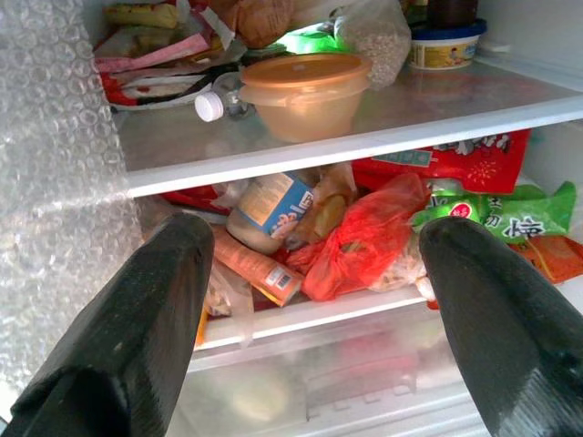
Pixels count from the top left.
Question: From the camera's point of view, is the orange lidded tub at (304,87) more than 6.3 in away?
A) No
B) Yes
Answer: B

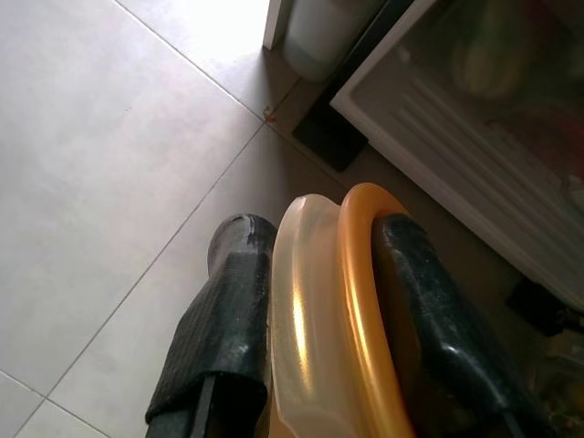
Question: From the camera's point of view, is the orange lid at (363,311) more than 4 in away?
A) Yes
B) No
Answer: B

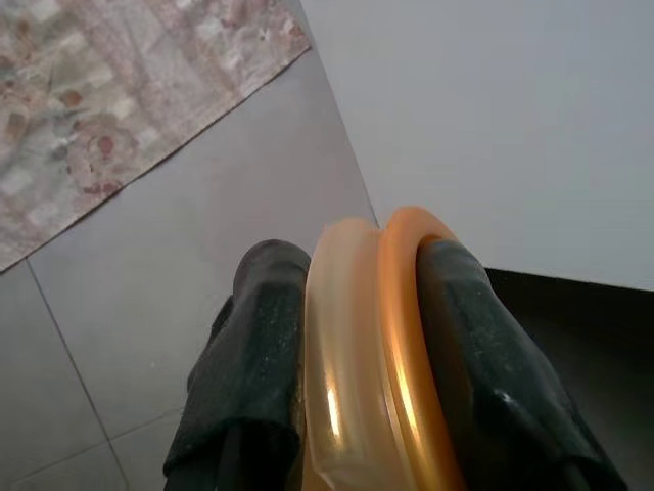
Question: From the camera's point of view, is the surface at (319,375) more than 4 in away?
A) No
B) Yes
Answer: A

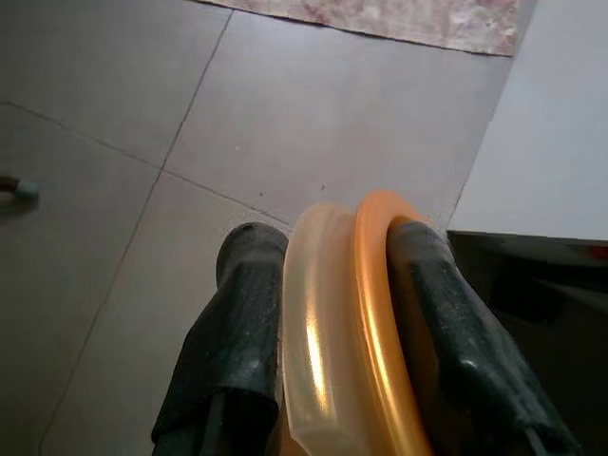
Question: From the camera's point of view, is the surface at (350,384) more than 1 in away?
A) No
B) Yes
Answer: B

